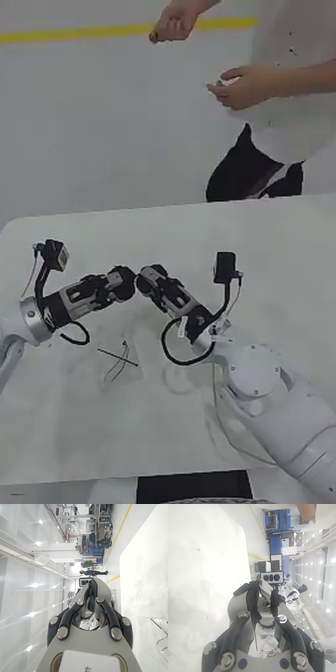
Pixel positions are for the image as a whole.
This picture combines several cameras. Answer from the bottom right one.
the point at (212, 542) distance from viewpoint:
15 in
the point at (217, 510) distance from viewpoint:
17 in
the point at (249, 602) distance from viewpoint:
4 in
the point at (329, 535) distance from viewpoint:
166 in
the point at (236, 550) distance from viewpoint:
22 in
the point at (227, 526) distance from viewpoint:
19 in
